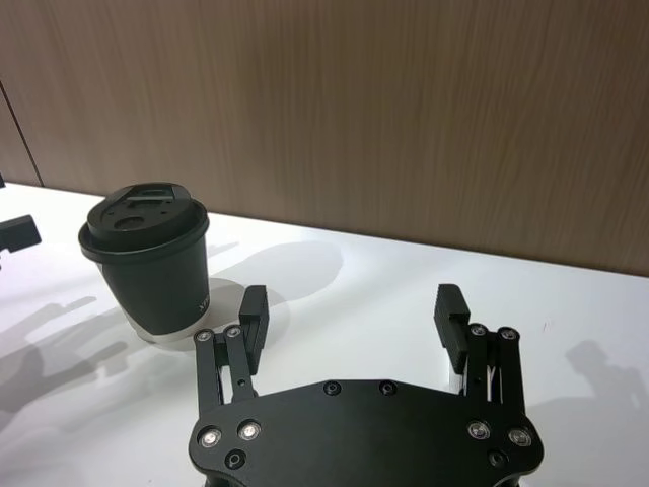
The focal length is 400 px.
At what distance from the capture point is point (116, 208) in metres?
0.29

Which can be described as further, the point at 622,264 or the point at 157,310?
the point at 622,264

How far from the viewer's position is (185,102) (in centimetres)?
44.0

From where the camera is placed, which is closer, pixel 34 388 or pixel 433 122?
pixel 34 388

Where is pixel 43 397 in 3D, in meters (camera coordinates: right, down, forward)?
(-0.198, 0.108, 0.276)

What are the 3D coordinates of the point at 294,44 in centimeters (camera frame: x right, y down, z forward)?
(-3.0, -18.7, 37.1)

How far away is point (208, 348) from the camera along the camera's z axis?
0.15 m

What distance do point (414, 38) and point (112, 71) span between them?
0.34 m

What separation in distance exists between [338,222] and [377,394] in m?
0.34

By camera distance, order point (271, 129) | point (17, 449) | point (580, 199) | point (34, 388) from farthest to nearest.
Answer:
1. point (271, 129)
2. point (580, 199)
3. point (34, 388)
4. point (17, 449)

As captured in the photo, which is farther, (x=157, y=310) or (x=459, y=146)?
(x=459, y=146)

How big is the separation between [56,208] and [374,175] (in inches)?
18.04

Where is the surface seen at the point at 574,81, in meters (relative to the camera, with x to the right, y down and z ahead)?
(0.198, -0.129, 0.315)

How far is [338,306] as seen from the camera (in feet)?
1.15

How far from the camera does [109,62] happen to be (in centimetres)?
45.2

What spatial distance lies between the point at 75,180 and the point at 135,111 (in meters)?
0.19

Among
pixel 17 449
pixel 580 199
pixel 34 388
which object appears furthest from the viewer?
pixel 580 199

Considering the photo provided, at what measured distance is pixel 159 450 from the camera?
240 millimetres

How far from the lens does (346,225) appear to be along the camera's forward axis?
1.469ft

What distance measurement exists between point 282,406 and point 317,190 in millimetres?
339

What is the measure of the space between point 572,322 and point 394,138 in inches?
8.78

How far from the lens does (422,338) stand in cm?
31.8

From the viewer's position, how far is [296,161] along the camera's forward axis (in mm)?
429
